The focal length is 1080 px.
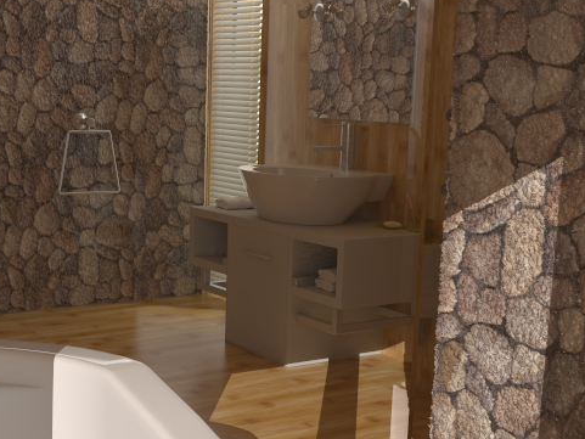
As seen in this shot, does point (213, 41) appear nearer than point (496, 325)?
No

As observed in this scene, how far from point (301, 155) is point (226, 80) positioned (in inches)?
28.6

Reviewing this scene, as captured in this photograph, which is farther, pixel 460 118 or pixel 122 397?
pixel 460 118

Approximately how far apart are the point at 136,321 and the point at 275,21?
1.57m

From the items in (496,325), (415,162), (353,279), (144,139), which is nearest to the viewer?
(496,325)

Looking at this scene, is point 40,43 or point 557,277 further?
point 40,43

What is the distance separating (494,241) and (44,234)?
327cm

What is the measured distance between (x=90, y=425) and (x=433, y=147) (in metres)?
1.18

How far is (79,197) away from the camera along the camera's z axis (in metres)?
5.32

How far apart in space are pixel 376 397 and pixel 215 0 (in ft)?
8.23

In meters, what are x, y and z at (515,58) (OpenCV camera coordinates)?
(0.47, -0.33, 2.34)

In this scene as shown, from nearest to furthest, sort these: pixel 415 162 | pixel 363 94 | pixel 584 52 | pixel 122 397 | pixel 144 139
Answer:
pixel 122 397, pixel 584 52, pixel 415 162, pixel 363 94, pixel 144 139

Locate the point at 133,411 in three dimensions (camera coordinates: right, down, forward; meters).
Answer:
(-0.24, 0.29, 1.60)

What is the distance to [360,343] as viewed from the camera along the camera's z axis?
4.59 meters

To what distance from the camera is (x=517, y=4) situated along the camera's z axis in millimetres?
2328

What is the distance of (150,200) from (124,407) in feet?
13.0

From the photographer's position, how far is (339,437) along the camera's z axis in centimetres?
352

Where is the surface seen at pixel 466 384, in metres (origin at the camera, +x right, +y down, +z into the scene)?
(0.40, 0.38, 2.49)

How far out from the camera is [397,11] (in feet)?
14.8

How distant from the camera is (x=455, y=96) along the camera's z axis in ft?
8.15

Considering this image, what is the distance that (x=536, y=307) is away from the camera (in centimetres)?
231

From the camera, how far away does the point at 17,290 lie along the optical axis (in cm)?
518

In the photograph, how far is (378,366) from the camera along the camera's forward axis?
444 centimetres
